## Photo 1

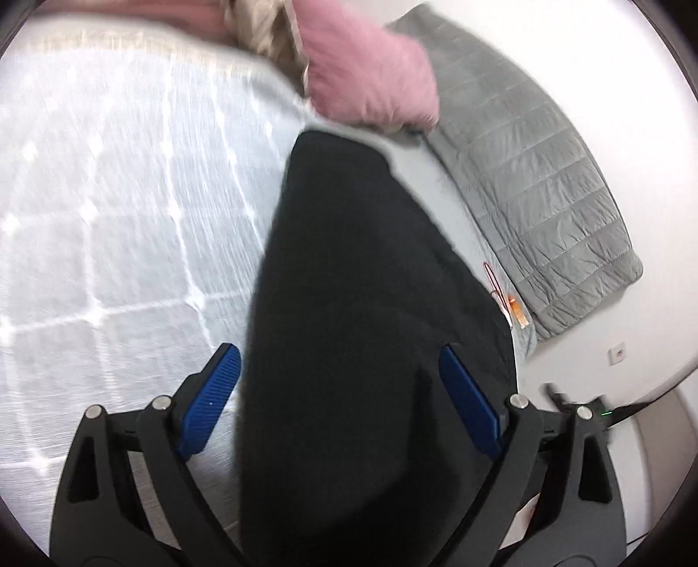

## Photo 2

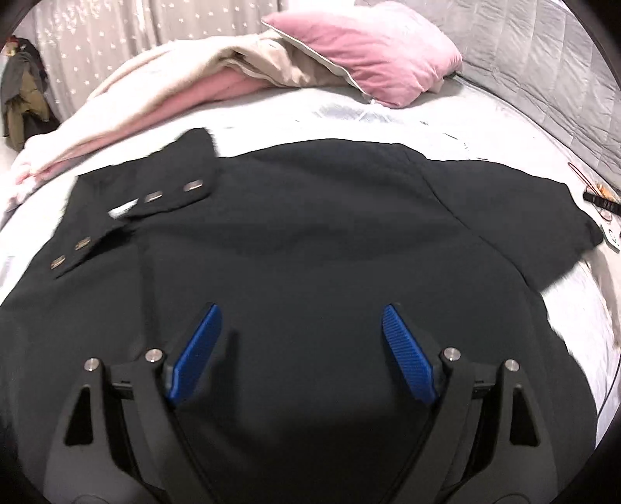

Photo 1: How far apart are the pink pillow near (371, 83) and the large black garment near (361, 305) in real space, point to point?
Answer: Approximately 18.5in.
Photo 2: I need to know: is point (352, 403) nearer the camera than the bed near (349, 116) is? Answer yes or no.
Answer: Yes.
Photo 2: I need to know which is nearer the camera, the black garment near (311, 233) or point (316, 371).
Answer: Point (316, 371).
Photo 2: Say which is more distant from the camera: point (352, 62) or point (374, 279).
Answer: Point (352, 62).
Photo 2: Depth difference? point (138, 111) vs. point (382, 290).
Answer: Approximately 8.5in.
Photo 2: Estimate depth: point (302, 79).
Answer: Approximately 17.7in.
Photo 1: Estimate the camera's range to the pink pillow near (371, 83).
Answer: Approximately 15.9in.
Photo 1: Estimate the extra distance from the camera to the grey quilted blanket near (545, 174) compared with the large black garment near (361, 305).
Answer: Approximately 22.9in.
